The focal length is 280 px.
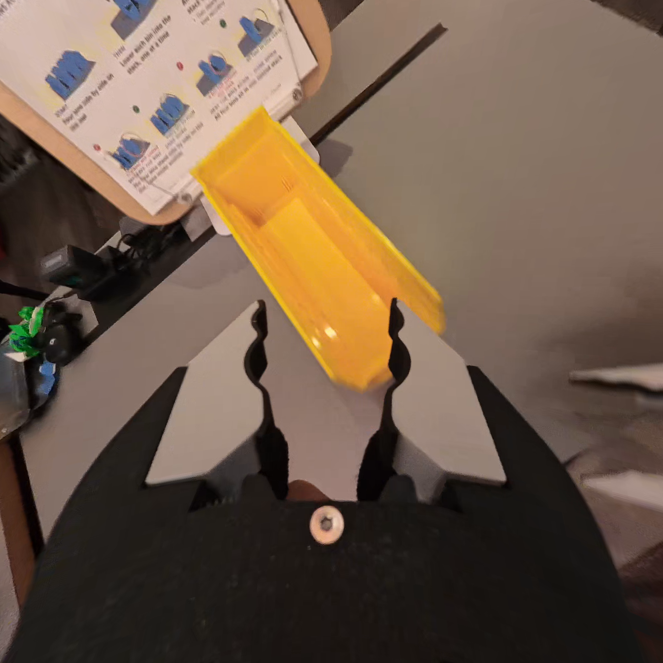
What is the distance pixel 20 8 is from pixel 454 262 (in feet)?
1.67

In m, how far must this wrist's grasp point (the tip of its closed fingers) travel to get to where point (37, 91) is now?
0.40

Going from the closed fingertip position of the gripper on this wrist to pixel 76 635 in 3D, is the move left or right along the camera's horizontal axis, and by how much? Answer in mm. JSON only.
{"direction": "left", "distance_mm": 36}

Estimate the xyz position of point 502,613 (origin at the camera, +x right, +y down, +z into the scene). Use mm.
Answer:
(25, 41, 40)

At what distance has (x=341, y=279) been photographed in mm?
360

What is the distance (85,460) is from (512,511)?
27.11 inches

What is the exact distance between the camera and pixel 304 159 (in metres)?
0.29

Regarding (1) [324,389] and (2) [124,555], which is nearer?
(2) [124,555]

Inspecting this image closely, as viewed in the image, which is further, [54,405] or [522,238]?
[54,405]

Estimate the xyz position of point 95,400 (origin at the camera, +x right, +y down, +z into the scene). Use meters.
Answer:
(-0.443, 0.130, 0.523)

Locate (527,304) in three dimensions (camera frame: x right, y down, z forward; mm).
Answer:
(246, -34, 349)

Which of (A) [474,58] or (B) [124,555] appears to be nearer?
(B) [124,555]

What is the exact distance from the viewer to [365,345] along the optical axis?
0.33 meters

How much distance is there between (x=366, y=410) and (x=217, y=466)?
0.34m

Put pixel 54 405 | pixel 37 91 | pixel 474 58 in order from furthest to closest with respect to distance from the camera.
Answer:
1. pixel 54 405
2. pixel 474 58
3. pixel 37 91

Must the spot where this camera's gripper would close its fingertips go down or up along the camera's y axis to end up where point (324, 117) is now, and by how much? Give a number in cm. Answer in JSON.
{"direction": "up", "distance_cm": 36.1}

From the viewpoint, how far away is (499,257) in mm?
369

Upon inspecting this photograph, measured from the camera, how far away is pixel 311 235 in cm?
38.4

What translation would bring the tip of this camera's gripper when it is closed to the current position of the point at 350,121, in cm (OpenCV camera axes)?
(3.2, -34.1, 31.9)

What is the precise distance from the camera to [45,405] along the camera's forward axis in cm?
55.6

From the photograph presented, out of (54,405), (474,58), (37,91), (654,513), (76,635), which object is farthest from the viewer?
(54,405)

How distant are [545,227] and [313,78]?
0.35m

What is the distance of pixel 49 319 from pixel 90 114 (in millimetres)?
447

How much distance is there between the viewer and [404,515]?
0.167ft

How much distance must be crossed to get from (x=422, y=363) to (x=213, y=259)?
1.636ft

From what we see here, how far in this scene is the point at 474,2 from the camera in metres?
0.44

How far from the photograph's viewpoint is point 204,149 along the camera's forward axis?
1.152 feet
